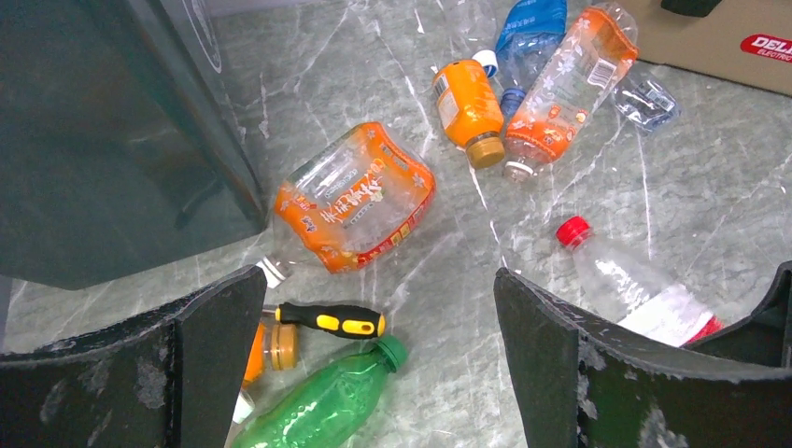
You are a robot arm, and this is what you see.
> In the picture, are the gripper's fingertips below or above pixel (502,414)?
above
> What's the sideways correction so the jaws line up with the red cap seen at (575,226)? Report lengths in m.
right: 0.184 metres
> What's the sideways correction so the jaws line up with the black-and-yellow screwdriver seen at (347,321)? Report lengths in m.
left: 0.038 metres
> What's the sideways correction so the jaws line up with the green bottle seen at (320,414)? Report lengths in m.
left: 0.053 metres
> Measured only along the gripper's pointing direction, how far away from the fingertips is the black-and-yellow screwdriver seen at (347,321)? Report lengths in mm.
84 millimetres
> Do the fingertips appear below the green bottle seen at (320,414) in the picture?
no
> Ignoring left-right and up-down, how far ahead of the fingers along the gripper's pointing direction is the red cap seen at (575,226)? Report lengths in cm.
17.3 centimetres
